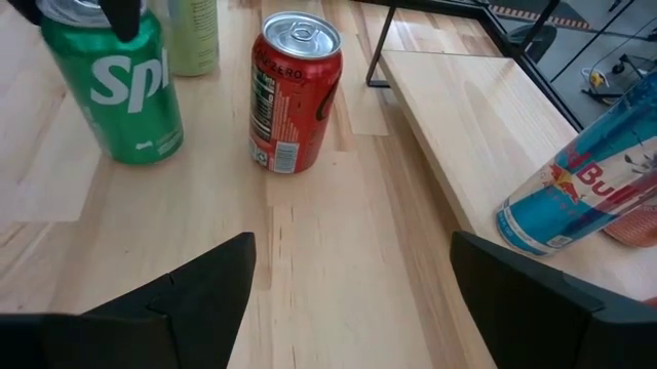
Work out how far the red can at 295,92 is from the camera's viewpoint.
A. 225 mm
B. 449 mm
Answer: A.
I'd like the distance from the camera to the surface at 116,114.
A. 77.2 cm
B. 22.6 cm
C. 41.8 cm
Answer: B.
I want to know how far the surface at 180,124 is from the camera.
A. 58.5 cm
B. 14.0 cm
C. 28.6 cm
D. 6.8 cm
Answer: C.
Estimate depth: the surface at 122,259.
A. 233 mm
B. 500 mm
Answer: A.
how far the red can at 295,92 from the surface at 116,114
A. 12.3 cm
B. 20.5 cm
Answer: A.
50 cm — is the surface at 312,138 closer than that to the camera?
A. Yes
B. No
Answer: A.
